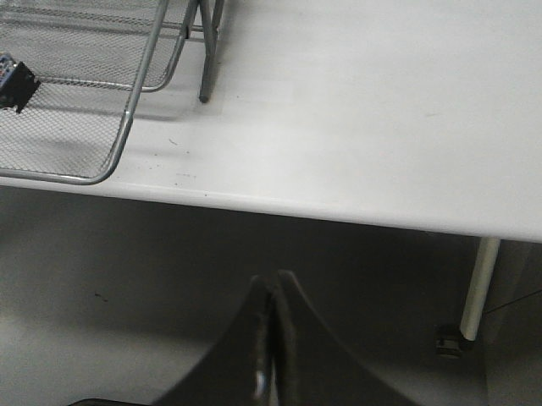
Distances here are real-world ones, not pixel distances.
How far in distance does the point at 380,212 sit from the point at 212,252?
30.81 inches

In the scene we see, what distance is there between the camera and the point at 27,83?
0.329m

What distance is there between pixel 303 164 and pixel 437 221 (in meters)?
0.137

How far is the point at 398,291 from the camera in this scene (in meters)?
1.038

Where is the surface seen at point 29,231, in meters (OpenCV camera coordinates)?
(-0.673, 0.107, 1.184)

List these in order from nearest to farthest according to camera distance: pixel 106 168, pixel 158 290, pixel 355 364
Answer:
pixel 355 364, pixel 106 168, pixel 158 290

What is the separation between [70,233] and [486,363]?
1105 millimetres

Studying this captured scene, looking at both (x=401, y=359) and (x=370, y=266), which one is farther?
(x=370, y=266)

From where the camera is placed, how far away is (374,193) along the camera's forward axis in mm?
405

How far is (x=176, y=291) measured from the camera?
3.602 feet

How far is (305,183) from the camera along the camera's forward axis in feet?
1.348

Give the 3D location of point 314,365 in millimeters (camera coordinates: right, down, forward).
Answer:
(8, 29, 70)

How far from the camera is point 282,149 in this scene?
42.8 cm

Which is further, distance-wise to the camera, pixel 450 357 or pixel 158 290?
pixel 158 290

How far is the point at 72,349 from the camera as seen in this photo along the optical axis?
1050 mm

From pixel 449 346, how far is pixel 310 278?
13.94 inches

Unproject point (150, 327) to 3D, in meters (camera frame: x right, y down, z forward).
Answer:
(-0.300, 0.342, 1.067)

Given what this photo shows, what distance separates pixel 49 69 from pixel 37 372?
0.861m

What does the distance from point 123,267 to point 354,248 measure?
619 millimetres

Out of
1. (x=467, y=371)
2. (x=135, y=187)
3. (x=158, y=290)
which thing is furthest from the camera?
(x=158, y=290)

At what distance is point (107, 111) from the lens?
45.1 cm

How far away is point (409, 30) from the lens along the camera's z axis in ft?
1.637

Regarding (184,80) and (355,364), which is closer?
(355,364)
